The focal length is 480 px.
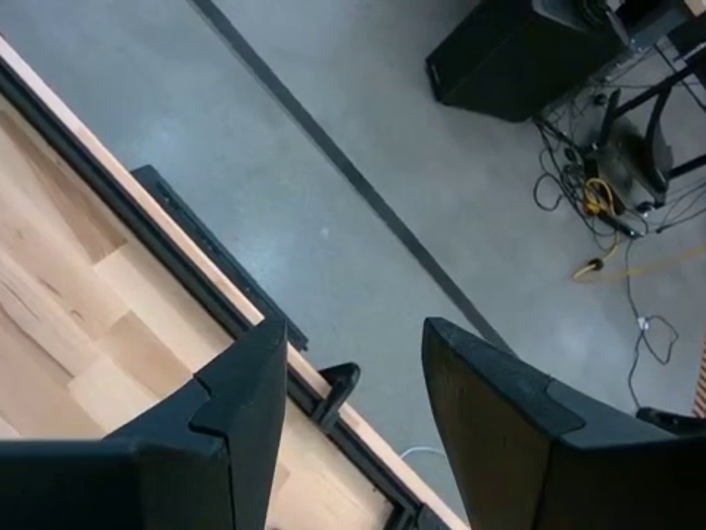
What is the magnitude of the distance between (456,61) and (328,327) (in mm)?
1370

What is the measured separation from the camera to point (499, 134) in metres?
2.419

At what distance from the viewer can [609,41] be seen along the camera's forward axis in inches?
80.93

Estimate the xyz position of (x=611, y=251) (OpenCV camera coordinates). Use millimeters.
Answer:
(1346, -74, 2581)

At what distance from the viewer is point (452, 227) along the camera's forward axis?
6.583 ft

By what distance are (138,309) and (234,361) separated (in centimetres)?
40.9

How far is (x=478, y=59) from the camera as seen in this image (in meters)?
2.039

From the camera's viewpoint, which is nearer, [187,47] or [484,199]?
[187,47]

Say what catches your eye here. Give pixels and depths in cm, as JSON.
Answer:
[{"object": "grey floor", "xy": [314, 192], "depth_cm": 168.2}]

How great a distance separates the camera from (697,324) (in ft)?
9.237

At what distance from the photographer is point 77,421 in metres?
0.387

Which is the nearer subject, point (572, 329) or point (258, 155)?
point (258, 155)

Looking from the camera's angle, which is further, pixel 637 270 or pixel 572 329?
pixel 637 270

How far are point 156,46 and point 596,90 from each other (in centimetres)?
261.8

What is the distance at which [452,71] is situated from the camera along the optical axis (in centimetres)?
215.8

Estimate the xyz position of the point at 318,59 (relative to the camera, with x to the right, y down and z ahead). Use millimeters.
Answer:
(-144, -835, 1929)

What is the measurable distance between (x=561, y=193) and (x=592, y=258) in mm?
363

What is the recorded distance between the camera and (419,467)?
4.997 feet
